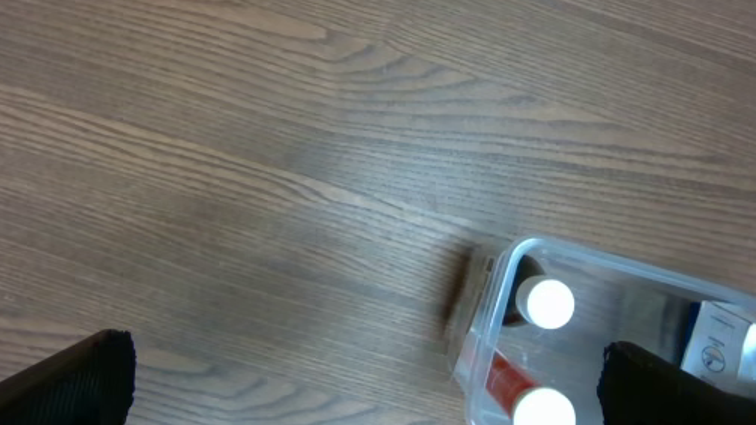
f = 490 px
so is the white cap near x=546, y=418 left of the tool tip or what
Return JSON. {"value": false}
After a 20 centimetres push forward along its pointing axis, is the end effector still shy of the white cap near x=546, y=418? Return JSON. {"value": false}
